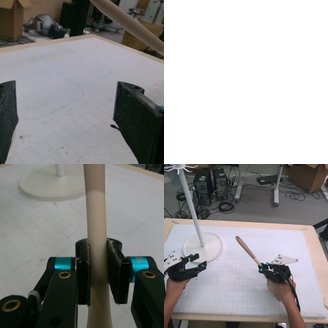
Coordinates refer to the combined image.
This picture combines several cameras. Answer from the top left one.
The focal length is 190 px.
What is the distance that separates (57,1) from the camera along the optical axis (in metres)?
3.327

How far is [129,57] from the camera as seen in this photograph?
0.579m

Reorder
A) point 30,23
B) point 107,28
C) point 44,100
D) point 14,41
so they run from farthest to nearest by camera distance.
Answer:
1. point 107,28
2. point 30,23
3. point 14,41
4. point 44,100

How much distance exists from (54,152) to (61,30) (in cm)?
245.8

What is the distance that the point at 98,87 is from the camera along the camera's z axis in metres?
0.380

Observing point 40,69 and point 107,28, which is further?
point 107,28

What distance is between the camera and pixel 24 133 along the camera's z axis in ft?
0.753

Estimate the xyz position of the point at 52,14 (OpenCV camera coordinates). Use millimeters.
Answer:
(-544, -1217, 3322)

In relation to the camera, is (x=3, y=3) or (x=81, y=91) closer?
(x=81, y=91)

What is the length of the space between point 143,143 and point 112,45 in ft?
1.932

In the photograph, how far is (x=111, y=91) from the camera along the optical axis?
14.81 inches

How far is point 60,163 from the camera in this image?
0.206 meters

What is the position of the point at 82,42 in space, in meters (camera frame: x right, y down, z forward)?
(-0.003, -0.128, 0.616)

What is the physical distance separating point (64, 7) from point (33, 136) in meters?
3.360

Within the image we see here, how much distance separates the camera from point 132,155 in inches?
9.68

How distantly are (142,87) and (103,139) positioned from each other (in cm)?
20.3

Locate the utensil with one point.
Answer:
(133,27)

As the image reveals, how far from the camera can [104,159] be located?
0.229 metres
